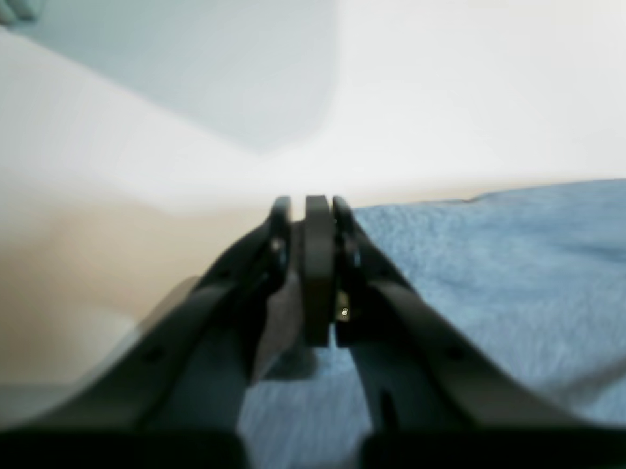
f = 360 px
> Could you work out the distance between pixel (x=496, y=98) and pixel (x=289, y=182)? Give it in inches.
6.4 inches
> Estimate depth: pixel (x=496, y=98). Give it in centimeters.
25.0 centimeters
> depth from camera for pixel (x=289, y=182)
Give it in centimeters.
20.9 centimeters
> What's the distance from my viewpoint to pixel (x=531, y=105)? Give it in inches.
10.1 inches
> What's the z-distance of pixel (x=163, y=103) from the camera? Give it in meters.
0.205 meters
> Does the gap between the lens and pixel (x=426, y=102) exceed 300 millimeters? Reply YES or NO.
NO
